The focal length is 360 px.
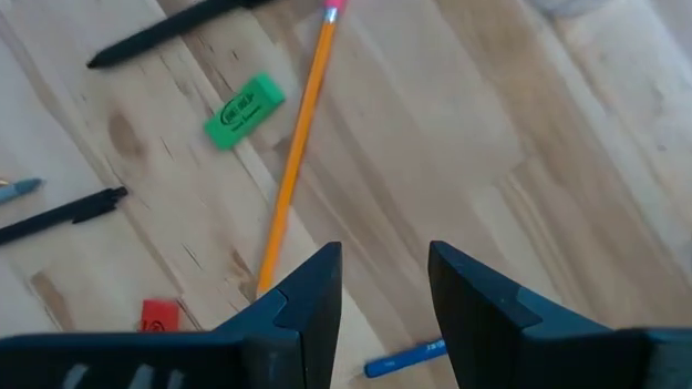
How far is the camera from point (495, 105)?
196 mm

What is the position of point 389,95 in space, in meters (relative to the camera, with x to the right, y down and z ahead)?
(0.025, -0.056, 0.202)

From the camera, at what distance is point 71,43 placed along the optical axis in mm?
223

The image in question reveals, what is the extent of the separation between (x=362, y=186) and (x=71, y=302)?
20.4 centimetres

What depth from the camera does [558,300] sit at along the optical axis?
199 mm

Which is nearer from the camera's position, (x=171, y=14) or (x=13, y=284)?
(x=171, y=14)

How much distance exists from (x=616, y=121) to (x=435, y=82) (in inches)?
3.93

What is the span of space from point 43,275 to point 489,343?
0.281m

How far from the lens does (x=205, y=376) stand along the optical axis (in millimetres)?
36

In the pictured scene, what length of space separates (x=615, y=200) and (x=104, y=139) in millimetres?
303

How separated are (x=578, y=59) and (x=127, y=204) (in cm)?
27.7

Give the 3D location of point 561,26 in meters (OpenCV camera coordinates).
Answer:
(0.117, -0.091, 0.189)

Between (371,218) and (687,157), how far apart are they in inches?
6.83

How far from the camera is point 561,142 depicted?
7.59 inches

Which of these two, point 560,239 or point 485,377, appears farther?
point 560,239

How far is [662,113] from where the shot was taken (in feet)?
0.609

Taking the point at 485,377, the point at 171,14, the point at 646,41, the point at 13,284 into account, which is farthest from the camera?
the point at 13,284

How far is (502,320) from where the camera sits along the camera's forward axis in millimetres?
64

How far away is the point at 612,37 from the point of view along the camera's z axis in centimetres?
18.6

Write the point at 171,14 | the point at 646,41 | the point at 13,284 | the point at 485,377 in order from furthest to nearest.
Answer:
the point at 13,284 → the point at 171,14 → the point at 646,41 → the point at 485,377

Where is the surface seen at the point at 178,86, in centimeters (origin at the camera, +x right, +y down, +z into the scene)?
(-10.1, -6.5, 21.7)

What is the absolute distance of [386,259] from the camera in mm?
209
